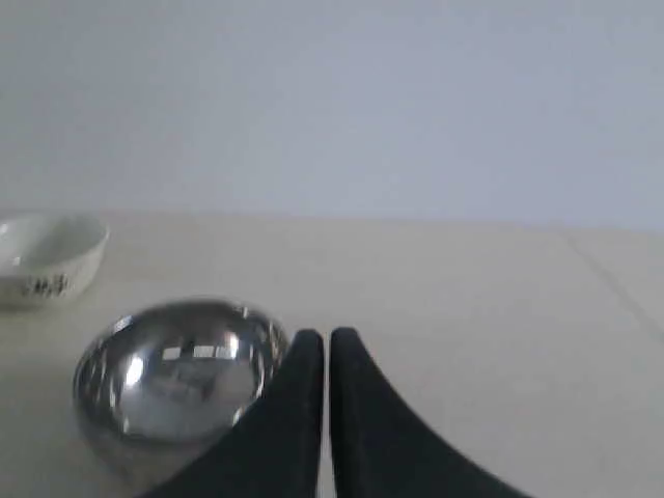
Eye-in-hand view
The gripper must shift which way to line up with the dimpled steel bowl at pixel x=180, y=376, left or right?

left

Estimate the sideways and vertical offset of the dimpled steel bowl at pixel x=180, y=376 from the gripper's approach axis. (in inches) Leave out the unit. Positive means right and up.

[-4.1, -6.0]

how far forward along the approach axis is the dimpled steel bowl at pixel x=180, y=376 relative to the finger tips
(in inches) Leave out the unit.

8.0

